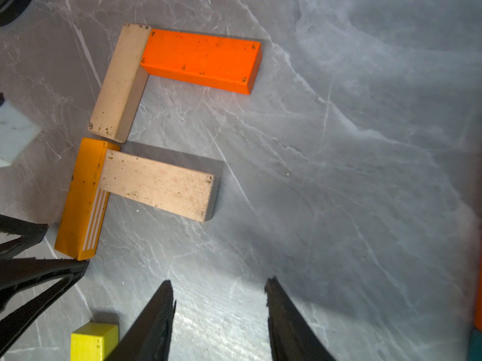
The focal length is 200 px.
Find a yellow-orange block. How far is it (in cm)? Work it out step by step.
Location: (87, 198)
Edge pixels: (67, 194), (106, 204)
Size in the image = sqrt((106 - 67)^2 + (204 - 194)^2) = 40 px
Real size: about 3.1 cm
Distance = focal length * real size / size in the image = 200 * 3.1 / 40 = 15.5 cm
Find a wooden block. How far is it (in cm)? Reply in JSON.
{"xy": [173, 188], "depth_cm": 13.6}
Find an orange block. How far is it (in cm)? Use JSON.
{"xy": [207, 60], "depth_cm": 14.1}
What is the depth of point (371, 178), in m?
0.118
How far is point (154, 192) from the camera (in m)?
0.140
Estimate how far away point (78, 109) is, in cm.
19.0
